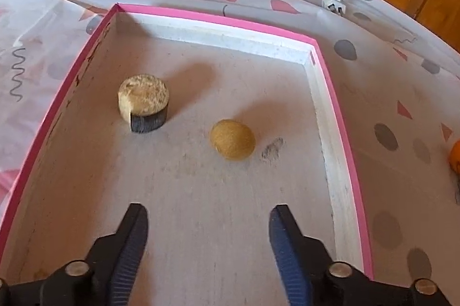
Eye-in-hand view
Is the small yellow-brown fruit at (232,139) over 0.06 m wide? No
Should the pink-rimmed tray at (336,120) be moved right or left so that it lands in the horizontal middle of the photo? left
Which direction, right or left, gets the small yellow-brown fruit at (232,139) over to the pink-rimmed tray at (336,120)? right
